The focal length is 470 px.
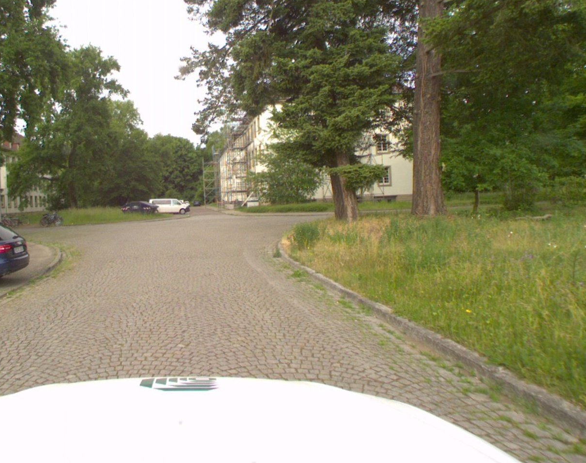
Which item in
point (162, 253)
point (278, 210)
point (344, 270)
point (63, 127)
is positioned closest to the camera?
point (344, 270)

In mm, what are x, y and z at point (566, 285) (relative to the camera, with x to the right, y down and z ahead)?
(2878, 550, 6172)

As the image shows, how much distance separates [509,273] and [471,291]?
54 cm

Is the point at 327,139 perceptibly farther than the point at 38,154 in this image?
No

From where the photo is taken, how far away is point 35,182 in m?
50.7

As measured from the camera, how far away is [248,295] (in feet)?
25.3

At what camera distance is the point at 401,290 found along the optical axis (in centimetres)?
734

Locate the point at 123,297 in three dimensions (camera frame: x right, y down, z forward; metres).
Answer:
(-2.81, 1.10, 7.44)

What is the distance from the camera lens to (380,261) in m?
8.83

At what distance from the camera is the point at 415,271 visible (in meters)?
7.60

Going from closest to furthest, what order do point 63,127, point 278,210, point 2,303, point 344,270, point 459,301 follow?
point 459,301 → point 2,303 → point 344,270 → point 278,210 → point 63,127

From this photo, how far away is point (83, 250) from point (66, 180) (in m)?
42.9

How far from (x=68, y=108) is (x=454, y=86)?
5322 centimetres

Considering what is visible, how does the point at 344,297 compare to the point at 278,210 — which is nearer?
the point at 344,297

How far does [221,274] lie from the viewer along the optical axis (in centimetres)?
999

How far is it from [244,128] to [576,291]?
64609 mm

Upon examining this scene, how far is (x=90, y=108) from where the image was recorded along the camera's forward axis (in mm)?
53201

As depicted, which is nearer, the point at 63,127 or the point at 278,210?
the point at 278,210

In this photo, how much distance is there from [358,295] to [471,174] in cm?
1168

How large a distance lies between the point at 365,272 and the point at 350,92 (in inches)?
376

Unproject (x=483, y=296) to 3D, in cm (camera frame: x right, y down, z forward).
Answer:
(213, 73, 636)

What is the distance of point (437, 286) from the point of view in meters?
7.05

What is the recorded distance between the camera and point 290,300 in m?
7.53
